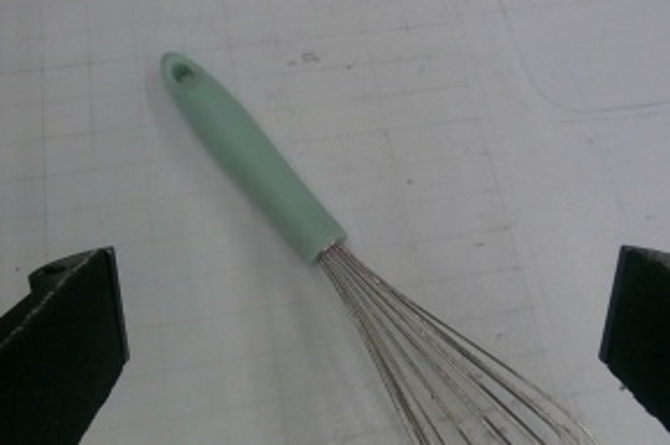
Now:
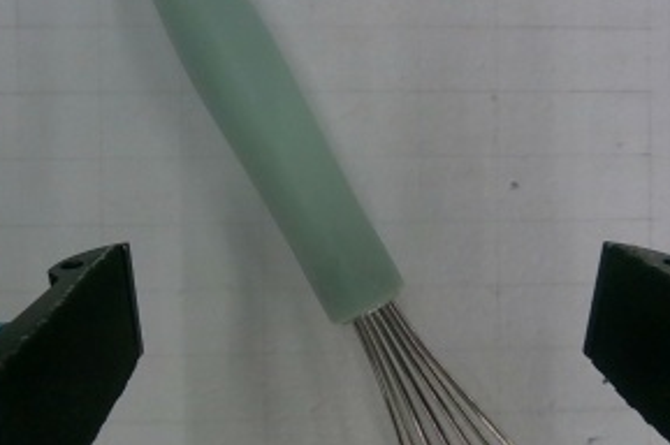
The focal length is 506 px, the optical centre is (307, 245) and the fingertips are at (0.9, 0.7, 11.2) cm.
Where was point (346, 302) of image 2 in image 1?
[311, 246]
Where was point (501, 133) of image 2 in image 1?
[395, 153]
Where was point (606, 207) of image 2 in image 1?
[468, 187]
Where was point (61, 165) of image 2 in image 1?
[121, 208]
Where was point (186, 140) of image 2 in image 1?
[201, 182]
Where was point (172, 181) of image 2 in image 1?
[194, 209]
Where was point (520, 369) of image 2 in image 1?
[440, 294]
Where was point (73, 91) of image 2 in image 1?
[126, 164]
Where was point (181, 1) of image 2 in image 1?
[195, 100]
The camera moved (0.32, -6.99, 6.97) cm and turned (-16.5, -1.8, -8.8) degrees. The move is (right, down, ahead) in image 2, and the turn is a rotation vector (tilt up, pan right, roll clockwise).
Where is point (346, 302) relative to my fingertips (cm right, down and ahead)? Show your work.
In image 1: (311, 246)
Lens distortion: small
With the camera's turn undone = (311, 246) rotated by (16.5, 1.8, 8.8) degrees = (339, 99)
Shift in y = 99 − 302 = -203 px
Pixels from centre = 99 − 245 = -146 px
Depth = (focal length × move down − pixels from centre × move ahead) / shift = (506 × (-6.99) − (-146) × 6.97) / (-203) = (-3536.94 − (-1017.62)) / (-203) = -2519.32 / (-203) = 12.4 cm
Right of the camera = (x − centre x) × depth / focal length = (346 − 307) × 12.4 / 506 = 1.0 cm
Down from the camera = (y − centre y) × depth / focal length = (302 − 245) × 12.4 / 506 = 1.4 cm
From the fingertips = (right, down, depth) − fingertips = (1.0, 1.4, 12.4) − (0.9, 0.7, 11.2) = (0.1, 0.7, 1.2) cm
Would closing now pinch that exact spot? maybe
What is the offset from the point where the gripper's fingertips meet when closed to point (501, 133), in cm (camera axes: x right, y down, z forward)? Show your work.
In image 1: (395, 153)
Lens distortion: small
With the camera's turn undone = (395, 153) rotated by (16.5, 1.8, 8.8) degrees = (447, 7)
Shift in y = 7 − 133 = -126 px
Pixels from centre = 7 − 245 = -238 px
Depth = (focal length × move down − pixels from centre × move ahead) / shift = (506 × (-6.99) − (-238) × 6.97) / (-126) = (-3536.94 − (-1658.86)) / (-126) = -1878.08 / (-126) = 14.9 cm
Right of the camera = (x − centre x) × depth / focal length = (501 − 307) × 14.9 / 506 = 5.7 cm
Down from the camera = (y − centre y) × depth / focal length = (133 − 245) × 14.9 / 506 = -3.3 cm
From the fingertips = (right, down, depth) − fingertips = (5.7, -3.3, 14.9) − (0.9, 0.7, 11.2) = (4.8, -4.0, 3.7) cm
Would closing now pinch that exact spot? no
